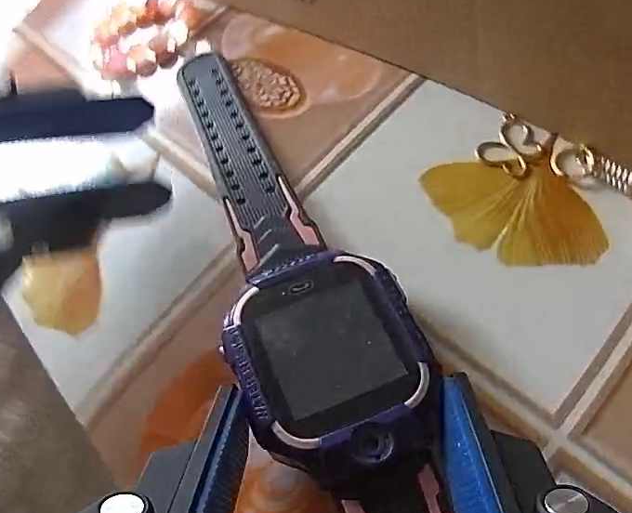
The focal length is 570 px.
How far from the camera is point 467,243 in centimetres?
11.8

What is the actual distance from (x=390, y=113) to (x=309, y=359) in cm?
7.1

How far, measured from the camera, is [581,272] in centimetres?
10.8

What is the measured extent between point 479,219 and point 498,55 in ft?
0.129

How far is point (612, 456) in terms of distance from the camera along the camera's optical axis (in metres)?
0.089

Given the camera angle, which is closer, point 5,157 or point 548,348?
point 548,348

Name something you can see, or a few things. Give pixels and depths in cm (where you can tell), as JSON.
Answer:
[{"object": "gold chain", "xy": [624, 188]}, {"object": "watch", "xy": [326, 364], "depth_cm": 9.9}, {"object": "bead bracelet", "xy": [138, 33]}]

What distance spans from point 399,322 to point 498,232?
0.033 metres

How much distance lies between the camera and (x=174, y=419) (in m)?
0.116

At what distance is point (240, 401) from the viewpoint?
0.102 meters

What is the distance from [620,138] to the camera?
0.367ft

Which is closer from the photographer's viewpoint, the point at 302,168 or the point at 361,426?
the point at 361,426

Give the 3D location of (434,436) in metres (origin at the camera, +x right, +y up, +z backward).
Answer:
(0.021, -0.032, -0.097)

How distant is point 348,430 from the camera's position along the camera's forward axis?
9.3 centimetres

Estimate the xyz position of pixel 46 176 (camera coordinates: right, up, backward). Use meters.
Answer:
(-0.087, 0.026, -0.168)

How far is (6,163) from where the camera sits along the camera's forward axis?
17.8 cm

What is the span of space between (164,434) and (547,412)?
0.256 ft

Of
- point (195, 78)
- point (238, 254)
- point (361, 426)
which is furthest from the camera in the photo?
point (195, 78)
